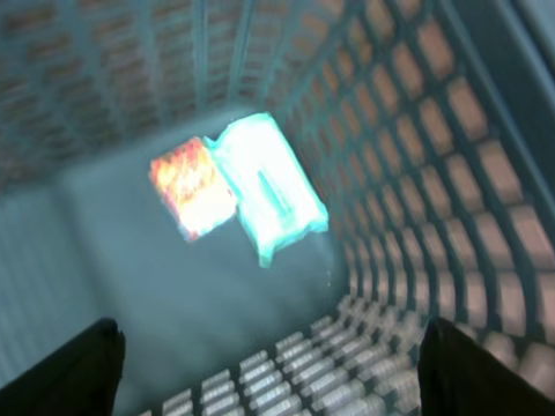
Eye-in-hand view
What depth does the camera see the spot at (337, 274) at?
37.2 cm or so.
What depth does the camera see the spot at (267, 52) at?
29.8 cm or so.
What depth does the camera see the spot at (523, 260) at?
19.3 cm or so.
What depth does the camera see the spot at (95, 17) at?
19.6 cm or so.
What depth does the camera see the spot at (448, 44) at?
18.4 cm or so.
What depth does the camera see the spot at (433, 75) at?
19.9 cm or so.
